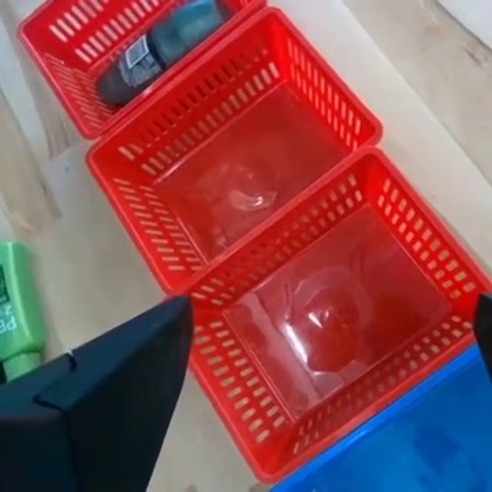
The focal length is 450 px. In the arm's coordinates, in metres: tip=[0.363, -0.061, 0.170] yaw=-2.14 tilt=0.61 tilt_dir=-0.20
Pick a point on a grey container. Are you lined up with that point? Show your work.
Grey container: at (163, 49)
Going straight down, the gripper lands at: (390, 333)
Gap right in the image ≈ -0.148 m
Gap up in the image ≈ 0.195 m
Image right, in the arm's axes = (cos(yaw), sin(yaw)) = (cos(-2.14), sin(-2.14)) = (-0.539, -0.842)
Image up, in the arm's axes = (-sin(yaw), cos(yaw)) = (0.842, -0.539)
Move = gap right × image right + gap up × image up = -0.148 × (-0.539, -0.842) + 0.195 × (0.842, -0.539) = (0.244, 0.020) m
New position = tip + move = (0.363, -0.061) + (0.244, 0.020) = (0.607, -0.041) m
Length of the move = √(0.244² + 0.020²) = 0.245 m
Lined up (within 0.02 m)? 0.245 ≥ 0.02, so no
